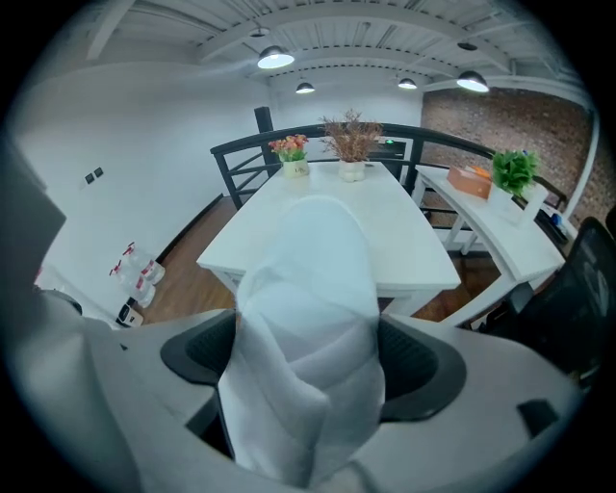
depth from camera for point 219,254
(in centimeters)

roughly 34.0 centimeters

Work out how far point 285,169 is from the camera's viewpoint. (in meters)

roughly 0.664 meters

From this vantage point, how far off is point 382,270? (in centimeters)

roughly 25.7 centimeters

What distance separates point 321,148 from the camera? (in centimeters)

roughly 418.0 centimeters

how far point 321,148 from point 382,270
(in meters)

roughly 4.965 meters

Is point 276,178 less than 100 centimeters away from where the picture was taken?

yes

